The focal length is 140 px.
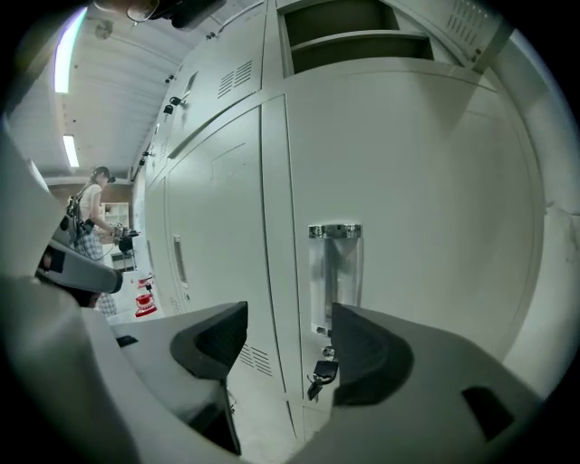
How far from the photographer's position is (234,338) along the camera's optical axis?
2.65 inches

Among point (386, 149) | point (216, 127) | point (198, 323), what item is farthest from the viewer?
point (216, 127)

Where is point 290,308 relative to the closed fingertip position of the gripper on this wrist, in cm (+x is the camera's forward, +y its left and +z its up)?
(2.3, -0.7, -2.1)

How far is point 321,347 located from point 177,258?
29.4cm

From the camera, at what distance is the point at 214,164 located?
6.23 inches

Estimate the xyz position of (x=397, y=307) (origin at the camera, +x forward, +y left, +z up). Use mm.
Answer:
(98, -98, -66)

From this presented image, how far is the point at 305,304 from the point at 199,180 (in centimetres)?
21.5

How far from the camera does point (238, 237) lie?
0.150 m

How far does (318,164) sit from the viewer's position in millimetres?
105

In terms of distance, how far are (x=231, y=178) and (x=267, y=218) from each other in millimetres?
71

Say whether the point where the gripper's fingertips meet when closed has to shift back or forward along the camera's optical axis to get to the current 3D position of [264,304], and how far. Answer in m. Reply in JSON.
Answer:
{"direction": "forward", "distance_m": 0.038}

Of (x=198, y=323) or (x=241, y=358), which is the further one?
(x=241, y=358)

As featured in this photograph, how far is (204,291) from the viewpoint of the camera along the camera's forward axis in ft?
0.653

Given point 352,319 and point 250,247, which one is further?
point 250,247

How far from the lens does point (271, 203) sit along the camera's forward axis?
12.8 centimetres

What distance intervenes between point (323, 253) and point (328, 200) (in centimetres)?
4.3

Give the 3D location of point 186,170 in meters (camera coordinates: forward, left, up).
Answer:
(0.191, 0.179, 0.112)

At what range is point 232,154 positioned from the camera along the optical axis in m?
0.143

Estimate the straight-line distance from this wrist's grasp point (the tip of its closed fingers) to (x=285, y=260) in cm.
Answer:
3.6

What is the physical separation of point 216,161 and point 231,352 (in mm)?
201

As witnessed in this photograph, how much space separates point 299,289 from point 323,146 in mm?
129

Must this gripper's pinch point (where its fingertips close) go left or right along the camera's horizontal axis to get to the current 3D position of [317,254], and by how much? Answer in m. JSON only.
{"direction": "right", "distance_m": 0.030}

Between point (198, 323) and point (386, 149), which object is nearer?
point (198, 323)

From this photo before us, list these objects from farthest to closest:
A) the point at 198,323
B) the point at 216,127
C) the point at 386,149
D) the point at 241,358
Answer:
the point at 241,358
the point at 216,127
the point at 386,149
the point at 198,323

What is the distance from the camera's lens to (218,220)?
162mm

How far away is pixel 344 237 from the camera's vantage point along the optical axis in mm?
101

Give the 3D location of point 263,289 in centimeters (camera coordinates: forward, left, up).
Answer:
(14.2, 2.9, -5.9)
